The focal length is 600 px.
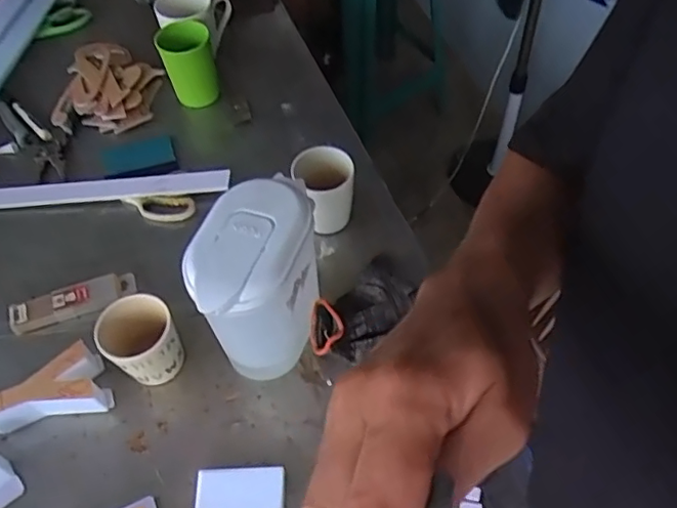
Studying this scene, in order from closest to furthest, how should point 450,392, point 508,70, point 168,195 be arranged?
point 450,392 < point 168,195 < point 508,70

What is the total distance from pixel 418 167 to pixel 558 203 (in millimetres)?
1451

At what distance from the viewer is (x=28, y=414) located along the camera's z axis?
63.6cm

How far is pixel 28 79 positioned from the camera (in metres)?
0.990

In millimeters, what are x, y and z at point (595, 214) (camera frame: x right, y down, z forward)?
(137, -21, 315)

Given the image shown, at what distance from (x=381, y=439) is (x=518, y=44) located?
1.424m

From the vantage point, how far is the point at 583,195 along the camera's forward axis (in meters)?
0.316

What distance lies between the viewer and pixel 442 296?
261 mm

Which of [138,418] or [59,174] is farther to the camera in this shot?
[59,174]

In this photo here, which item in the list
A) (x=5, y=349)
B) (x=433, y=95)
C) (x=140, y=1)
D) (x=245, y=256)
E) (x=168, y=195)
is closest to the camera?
(x=245, y=256)

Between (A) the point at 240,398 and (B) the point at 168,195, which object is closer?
(A) the point at 240,398

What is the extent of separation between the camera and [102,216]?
824mm

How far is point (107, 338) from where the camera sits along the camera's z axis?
0.639 metres

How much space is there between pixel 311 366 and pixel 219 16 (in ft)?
2.026

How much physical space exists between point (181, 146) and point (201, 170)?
0.271 feet

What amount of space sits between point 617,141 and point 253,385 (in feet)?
1.562

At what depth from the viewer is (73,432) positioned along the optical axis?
66.6 centimetres

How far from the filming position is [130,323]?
641 millimetres

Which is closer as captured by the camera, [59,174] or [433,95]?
[59,174]

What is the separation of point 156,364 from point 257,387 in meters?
0.109

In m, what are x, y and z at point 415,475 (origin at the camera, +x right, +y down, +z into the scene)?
(0.024, 0.068, 0.182)

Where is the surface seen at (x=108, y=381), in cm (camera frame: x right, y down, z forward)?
(-25.8, 14.3, 68.1)

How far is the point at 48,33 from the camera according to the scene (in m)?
1.098
